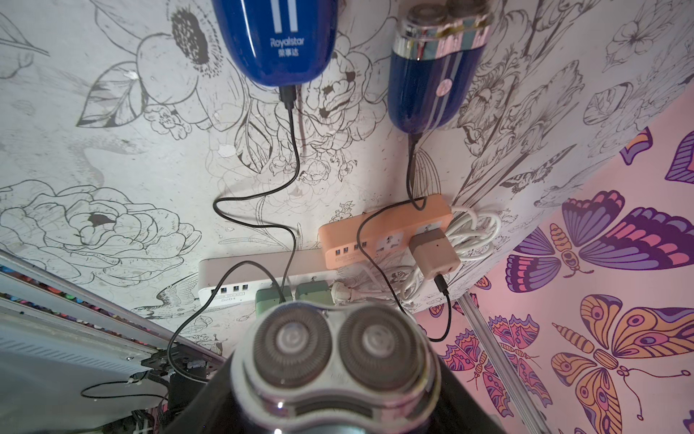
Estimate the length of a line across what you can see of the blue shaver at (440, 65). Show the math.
Physical size ≈ 5.4 cm
Endpoints: (391, 55), (474, 73)
Apparent size = √((474 - 391)² + (73 - 55)²) = 85 px
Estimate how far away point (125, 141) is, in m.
0.152
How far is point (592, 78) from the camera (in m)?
0.232
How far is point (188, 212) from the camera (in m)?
0.209
